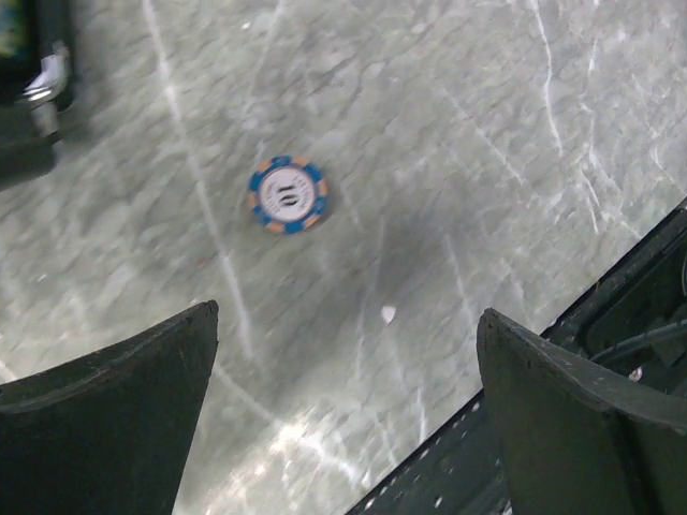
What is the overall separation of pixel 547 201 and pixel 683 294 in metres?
0.105

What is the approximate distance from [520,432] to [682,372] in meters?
0.254

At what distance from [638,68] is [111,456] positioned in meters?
0.358

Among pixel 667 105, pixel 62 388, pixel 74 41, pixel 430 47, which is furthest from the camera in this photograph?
pixel 667 105

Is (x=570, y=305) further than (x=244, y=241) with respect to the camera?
Yes

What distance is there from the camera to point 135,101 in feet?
0.831

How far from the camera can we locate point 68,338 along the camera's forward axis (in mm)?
245

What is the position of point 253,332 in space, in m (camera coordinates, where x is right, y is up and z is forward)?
(-0.049, -0.041, 0.258)

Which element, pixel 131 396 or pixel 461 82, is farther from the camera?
pixel 461 82

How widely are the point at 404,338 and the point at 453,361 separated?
34mm

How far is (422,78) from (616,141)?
0.446ft

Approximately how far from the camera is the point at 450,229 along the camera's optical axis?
275mm

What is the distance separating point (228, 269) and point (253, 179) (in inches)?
2.09

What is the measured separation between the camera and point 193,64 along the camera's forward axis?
0.258m

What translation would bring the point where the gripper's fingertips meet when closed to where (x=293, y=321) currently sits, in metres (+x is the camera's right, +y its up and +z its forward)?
(-0.029, -0.017, 0.112)

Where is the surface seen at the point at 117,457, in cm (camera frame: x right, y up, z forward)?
(-4.4, -3.9, 9.1)

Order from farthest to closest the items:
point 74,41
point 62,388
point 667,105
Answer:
point 667,105 → point 74,41 → point 62,388

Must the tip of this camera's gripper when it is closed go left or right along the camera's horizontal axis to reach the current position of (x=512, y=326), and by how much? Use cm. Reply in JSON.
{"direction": "right", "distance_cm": 4.3}

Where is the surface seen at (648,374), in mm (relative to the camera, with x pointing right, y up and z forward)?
(192, -74, 280)

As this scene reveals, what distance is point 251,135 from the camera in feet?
0.858

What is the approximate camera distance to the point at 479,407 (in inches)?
10.78

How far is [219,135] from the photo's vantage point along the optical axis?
0.259 meters

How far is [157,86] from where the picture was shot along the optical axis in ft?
0.838

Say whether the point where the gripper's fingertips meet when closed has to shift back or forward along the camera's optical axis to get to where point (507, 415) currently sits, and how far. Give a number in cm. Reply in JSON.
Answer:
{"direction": "back", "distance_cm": 3.5}

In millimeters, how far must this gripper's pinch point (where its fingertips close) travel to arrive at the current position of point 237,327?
124

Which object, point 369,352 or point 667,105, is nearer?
point 369,352

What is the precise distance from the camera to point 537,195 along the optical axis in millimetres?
284
